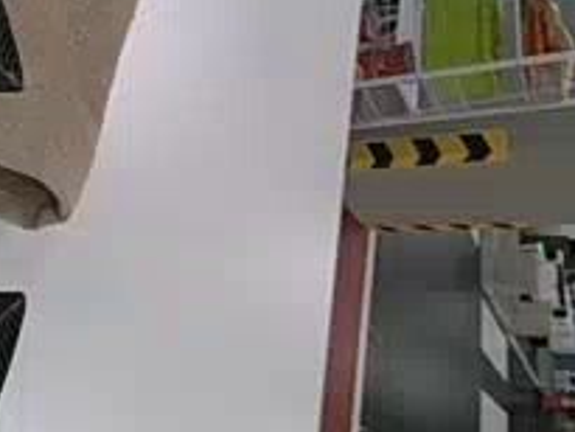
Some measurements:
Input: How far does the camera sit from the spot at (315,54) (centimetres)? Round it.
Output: I'd say 69 centimetres.
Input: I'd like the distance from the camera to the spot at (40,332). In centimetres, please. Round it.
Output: The camera is 33 centimetres from the spot at (40,332).
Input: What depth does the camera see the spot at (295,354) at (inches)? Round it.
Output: I'd say 24 inches.
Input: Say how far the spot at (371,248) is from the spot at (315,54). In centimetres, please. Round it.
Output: Close to 277 centimetres.
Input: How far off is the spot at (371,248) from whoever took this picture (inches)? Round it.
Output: It's 134 inches away.
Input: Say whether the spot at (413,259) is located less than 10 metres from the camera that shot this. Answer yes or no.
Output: Yes
